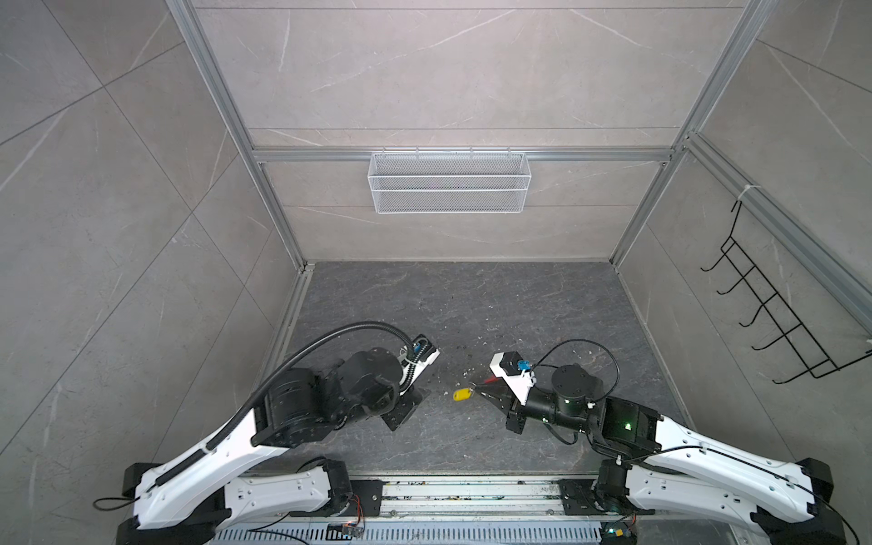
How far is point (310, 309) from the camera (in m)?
1.096
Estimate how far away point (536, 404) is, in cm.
56.2
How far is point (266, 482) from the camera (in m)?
0.548
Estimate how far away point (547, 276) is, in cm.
118.4
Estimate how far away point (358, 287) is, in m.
1.153
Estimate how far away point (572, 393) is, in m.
0.480
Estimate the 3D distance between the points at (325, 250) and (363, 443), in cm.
70.5
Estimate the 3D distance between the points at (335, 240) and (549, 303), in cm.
78.5
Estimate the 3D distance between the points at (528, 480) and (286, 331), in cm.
82.4
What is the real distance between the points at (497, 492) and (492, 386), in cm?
33.4
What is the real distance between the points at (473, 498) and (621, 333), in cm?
65.6
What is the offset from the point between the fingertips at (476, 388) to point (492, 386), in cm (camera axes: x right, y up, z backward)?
2.8, 1.4, 3.3
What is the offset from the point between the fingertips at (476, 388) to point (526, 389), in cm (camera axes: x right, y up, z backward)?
8.2, 1.7, 6.5
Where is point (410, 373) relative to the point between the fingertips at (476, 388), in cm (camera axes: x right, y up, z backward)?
-11.1, 7.2, 16.5
